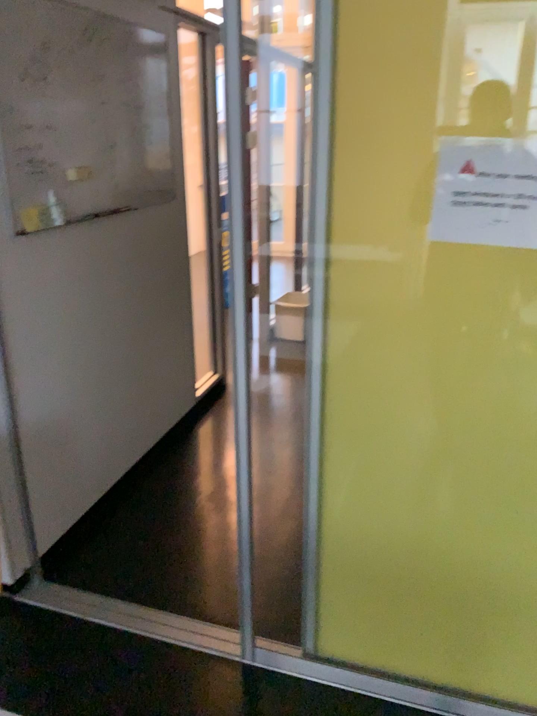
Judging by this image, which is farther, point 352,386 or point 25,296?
point 25,296

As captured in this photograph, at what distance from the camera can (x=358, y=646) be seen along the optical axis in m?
1.86

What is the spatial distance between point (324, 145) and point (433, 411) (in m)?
0.71

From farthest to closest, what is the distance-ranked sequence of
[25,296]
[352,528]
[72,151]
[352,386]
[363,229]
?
[72,151], [25,296], [352,528], [352,386], [363,229]

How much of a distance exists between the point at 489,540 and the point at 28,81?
1.98m

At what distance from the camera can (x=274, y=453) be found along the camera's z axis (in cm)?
315

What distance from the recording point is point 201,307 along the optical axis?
11.9 feet

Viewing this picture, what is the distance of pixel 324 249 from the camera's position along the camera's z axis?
1.48 metres

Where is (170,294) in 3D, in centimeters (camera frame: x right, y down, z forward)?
(-51, -30, 318)

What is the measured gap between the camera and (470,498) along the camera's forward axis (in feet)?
5.18

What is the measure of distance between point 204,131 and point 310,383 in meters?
2.27

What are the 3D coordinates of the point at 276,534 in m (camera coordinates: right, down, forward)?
(0.04, 0.78, 2.54)

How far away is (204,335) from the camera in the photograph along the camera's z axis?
3.69 metres

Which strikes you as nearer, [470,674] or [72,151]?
[470,674]

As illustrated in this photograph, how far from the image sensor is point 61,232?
223 centimetres

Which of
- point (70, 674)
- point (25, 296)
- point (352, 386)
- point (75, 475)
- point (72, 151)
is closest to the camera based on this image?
point (352, 386)

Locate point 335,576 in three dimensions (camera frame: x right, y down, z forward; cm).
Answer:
(20, 68, 179)

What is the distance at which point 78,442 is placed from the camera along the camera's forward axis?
2.47 meters

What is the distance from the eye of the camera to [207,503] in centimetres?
275

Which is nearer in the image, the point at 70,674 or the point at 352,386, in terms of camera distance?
the point at 352,386

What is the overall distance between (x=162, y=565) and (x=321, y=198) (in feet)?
5.29

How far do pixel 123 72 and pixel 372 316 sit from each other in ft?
5.47

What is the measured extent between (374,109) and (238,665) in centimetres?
169
